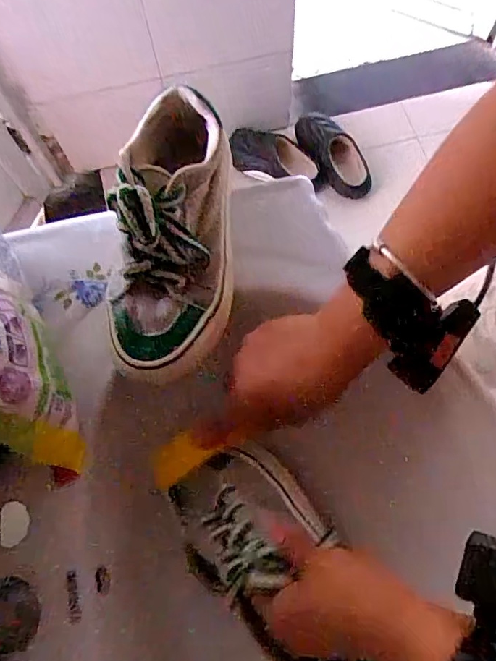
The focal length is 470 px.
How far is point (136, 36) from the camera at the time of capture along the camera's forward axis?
1.06 meters

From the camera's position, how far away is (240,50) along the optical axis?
1.20 metres

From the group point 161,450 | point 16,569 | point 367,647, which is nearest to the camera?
point 367,647

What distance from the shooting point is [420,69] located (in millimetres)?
1445

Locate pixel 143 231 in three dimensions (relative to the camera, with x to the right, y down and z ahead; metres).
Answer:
(-0.074, -0.070, 0.333)

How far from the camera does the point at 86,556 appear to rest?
0.35 meters

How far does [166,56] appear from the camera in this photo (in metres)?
1.13

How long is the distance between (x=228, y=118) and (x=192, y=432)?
49.13 inches

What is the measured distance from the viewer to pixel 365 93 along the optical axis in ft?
4.91

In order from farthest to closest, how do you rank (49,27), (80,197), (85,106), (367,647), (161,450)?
(80,197) → (85,106) → (49,27) → (161,450) → (367,647)

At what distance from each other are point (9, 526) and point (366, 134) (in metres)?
1.30

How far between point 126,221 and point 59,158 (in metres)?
1.05

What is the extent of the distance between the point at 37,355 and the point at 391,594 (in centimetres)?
27.3

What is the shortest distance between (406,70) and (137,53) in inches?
32.92

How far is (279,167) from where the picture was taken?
1258 millimetres

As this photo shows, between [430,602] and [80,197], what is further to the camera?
[80,197]

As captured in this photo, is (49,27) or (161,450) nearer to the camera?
(161,450)

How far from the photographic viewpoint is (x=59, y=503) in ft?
1.15

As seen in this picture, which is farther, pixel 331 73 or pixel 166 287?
pixel 331 73

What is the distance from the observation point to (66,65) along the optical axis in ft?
3.45

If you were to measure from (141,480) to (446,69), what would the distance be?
156.8cm

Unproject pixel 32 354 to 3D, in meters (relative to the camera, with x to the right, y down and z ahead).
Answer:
(-0.140, 0.015, 0.309)

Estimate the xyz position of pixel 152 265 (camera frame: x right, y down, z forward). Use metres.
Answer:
(-0.070, -0.048, 0.349)
